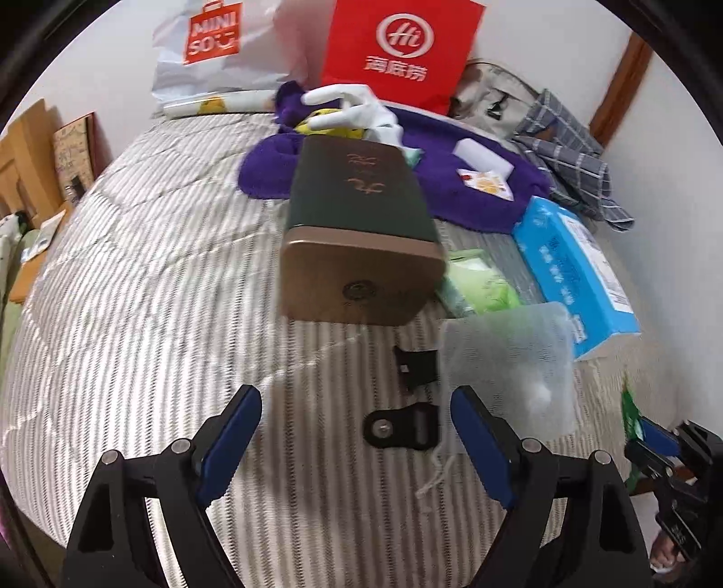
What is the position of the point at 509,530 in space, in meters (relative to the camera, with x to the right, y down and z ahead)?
(0.034, 0.049, 0.041)

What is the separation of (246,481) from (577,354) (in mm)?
259

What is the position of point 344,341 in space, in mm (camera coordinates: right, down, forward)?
(-7, 16, 162)

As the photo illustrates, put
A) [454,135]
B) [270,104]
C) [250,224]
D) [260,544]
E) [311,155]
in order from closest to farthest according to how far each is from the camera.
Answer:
[260,544], [311,155], [250,224], [270,104], [454,135]

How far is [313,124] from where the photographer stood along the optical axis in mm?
209

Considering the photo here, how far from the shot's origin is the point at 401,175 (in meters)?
0.155

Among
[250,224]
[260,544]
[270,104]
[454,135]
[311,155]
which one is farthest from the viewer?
[454,135]

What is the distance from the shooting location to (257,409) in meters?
0.108

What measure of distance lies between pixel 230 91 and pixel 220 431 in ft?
1.436

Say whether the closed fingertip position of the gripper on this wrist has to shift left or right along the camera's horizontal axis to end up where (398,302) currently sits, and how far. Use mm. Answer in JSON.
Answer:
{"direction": "right", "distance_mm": 23}

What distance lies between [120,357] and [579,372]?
35.9cm

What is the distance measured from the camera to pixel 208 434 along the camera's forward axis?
75mm

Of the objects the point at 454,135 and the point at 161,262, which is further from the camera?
the point at 454,135

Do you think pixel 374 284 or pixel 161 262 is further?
pixel 161 262

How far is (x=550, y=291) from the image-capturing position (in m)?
0.217

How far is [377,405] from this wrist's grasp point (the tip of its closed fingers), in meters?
0.025

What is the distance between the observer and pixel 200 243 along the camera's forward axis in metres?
0.177

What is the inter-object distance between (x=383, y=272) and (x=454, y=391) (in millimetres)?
63

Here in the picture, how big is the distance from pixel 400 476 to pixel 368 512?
26mm

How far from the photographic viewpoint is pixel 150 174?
209mm

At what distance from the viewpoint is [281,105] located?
0.904 feet

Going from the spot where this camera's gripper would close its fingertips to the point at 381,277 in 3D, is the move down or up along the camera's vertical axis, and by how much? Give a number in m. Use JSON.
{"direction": "up", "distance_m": 0.052}

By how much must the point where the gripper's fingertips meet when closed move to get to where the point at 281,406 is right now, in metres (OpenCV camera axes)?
(-0.039, 0.013, 0.005)

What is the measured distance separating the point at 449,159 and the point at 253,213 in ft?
0.843

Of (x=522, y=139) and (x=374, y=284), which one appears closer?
(x=374, y=284)

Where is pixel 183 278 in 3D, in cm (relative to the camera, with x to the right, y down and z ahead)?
(-11.7, -2.4, 16.0)

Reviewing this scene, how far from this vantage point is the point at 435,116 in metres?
0.335
